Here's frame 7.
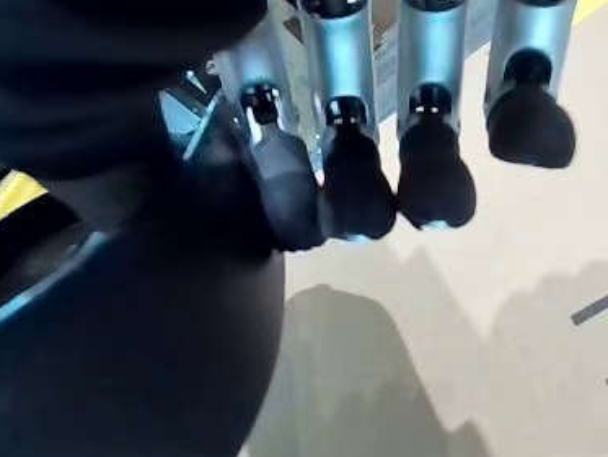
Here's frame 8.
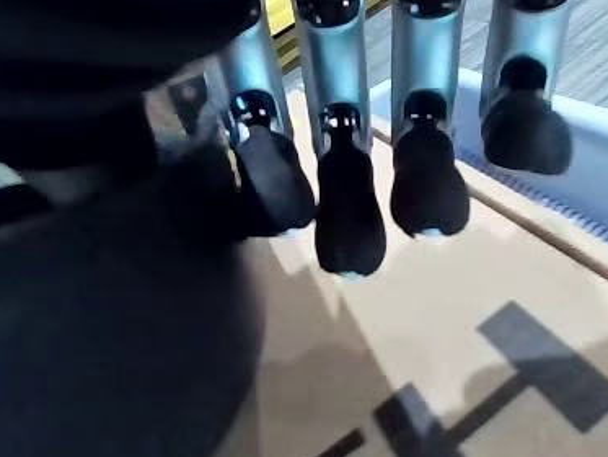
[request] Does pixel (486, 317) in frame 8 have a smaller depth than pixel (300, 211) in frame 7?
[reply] No
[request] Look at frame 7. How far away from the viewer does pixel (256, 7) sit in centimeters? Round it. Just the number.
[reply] 7
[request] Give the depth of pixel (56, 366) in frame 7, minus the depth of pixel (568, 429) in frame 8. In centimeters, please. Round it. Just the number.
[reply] -4
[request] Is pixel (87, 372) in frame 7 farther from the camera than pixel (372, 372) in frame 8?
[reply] No
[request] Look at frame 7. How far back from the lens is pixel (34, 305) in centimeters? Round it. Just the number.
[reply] 8
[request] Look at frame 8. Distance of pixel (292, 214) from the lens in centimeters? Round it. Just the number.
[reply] 11
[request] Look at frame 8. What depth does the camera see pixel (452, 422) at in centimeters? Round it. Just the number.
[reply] 14
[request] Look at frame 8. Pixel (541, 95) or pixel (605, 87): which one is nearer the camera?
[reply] pixel (541, 95)
